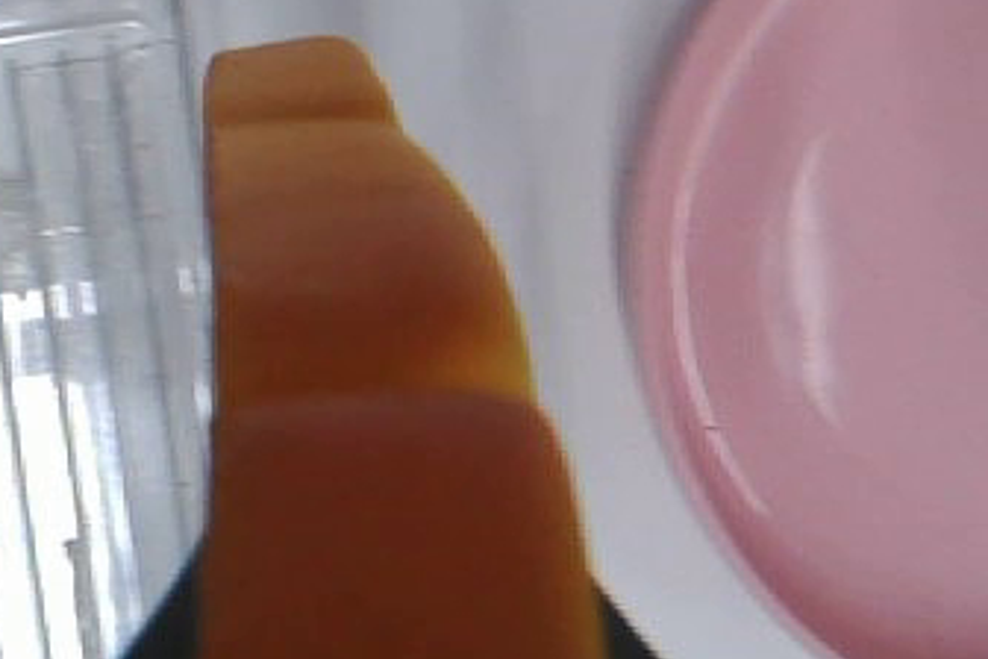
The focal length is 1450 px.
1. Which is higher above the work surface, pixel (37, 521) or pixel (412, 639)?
Pixel (412, 639)
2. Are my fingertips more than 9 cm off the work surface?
Yes
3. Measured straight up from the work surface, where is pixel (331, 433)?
25.1 cm
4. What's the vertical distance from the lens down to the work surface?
32.6 cm
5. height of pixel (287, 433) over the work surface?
25.0 cm
